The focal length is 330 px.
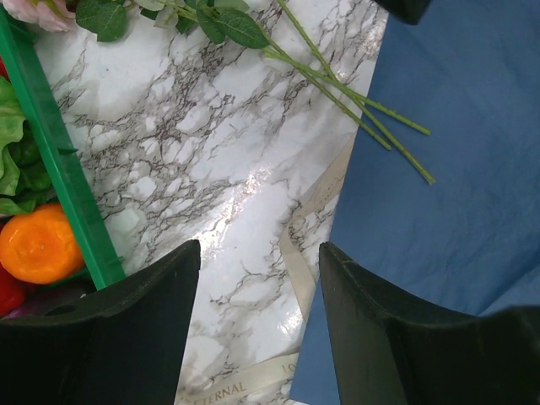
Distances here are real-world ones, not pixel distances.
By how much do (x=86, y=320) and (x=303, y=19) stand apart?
1.170ft

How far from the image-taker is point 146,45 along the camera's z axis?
0.349 metres

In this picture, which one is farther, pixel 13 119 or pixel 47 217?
pixel 47 217

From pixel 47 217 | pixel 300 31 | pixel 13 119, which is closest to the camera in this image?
pixel 13 119

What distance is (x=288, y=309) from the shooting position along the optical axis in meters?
0.365

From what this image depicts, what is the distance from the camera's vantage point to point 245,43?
0.315 meters

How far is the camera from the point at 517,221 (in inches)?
13.62

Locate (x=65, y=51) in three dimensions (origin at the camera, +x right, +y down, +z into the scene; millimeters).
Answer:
(-223, -167, 353)

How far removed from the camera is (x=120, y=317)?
7.2cm

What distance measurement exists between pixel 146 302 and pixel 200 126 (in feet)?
0.958

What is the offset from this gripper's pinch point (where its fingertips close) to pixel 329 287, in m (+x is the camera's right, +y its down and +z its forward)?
(0.028, 0.011, -0.026)

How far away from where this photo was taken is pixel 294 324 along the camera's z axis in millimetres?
366

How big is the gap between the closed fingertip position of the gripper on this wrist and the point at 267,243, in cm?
21.2

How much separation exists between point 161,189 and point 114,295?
0.952 ft

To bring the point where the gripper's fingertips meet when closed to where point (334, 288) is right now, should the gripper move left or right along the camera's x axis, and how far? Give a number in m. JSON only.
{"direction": "right", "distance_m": 0.028}

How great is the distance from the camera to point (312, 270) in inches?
14.19

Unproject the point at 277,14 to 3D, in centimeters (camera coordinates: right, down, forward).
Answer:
(0.5, -19.9, 34.0)

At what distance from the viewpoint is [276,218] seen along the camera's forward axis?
35.8 cm

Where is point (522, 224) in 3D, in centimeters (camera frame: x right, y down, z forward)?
(26.5, 1.8, 34.6)

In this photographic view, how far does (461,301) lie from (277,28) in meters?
0.351

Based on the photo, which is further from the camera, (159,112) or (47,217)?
(159,112)

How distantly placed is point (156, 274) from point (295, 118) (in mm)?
278

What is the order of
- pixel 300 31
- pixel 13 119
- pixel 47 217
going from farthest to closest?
pixel 300 31, pixel 47 217, pixel 13 119

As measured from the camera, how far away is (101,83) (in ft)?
1.162

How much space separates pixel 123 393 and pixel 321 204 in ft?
0.965

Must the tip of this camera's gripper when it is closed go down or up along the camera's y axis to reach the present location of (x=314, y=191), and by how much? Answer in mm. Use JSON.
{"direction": "up", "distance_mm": 35}
